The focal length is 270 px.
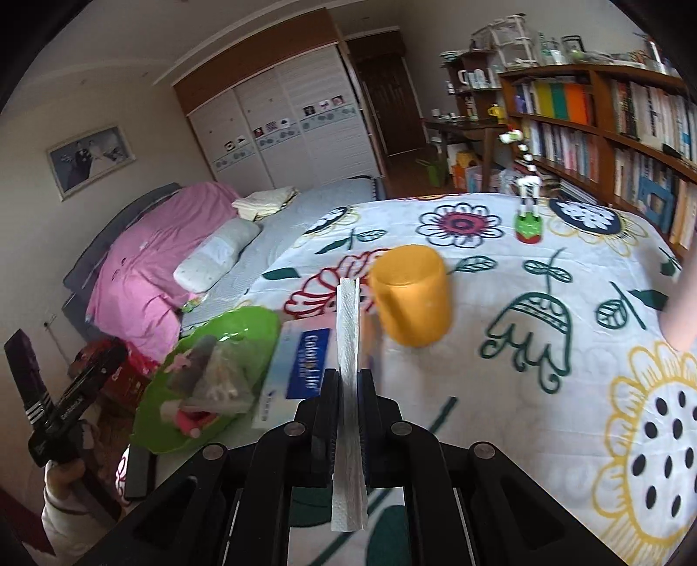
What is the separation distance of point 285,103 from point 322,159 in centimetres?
94.3

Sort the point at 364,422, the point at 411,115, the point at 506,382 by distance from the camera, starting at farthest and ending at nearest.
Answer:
the point at 411,115
the point at 506,382
the point at 364,422

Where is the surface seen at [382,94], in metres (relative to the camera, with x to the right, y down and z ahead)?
(0.594, -3.996, 3.852)

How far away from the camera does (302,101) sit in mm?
2608

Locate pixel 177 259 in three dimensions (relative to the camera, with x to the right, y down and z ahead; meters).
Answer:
(-1.001, -0.275, 1.300)

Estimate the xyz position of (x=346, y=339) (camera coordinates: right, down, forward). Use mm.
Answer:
(-2, 16, 129)

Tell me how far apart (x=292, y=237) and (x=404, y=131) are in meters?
4.28

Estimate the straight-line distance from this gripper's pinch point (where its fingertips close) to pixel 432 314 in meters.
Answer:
0.12

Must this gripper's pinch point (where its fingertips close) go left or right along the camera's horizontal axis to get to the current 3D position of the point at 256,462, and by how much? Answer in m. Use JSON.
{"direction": "left", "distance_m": 0.026}

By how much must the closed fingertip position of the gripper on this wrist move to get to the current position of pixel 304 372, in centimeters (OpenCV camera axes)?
(-3.9, 1.7, 8.5)

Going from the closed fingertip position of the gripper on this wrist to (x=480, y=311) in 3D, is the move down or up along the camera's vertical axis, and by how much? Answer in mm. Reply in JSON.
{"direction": "up", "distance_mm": 32}

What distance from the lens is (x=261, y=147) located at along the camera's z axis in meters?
3.02

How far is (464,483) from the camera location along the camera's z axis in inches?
2.41

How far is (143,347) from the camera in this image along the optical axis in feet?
3.89

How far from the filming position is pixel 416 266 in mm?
220

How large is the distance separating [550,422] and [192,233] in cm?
190.4

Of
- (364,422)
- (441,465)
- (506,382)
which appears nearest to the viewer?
(441,465)

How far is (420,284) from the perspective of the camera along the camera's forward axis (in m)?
0.21

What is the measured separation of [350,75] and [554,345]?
362.7 cm

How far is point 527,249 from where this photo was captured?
30.9 cm

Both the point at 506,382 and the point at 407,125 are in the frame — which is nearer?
the point at 506,382

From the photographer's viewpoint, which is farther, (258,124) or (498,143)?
(258,124)

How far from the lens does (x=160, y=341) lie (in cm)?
115.4

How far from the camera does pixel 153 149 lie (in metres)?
2.09

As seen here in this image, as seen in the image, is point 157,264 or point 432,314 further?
point 157,264

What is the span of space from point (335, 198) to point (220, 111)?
261.1 cm

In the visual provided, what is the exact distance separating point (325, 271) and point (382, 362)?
8.03 inches
